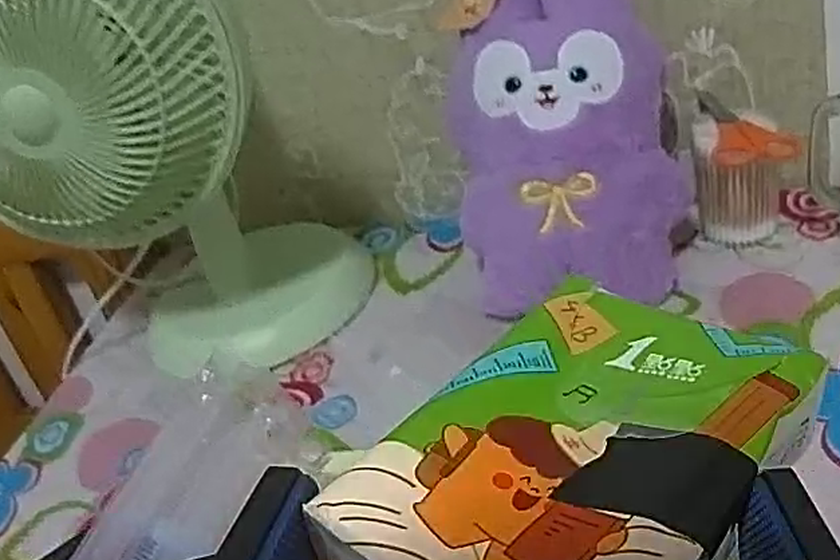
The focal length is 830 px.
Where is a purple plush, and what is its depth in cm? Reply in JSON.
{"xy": [553, 95], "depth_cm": 47.9}
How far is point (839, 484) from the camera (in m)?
0.350
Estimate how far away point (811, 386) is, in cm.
12.5
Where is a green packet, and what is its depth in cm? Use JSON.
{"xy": [532, 537], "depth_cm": 10.3}
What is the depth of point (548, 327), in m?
0.141
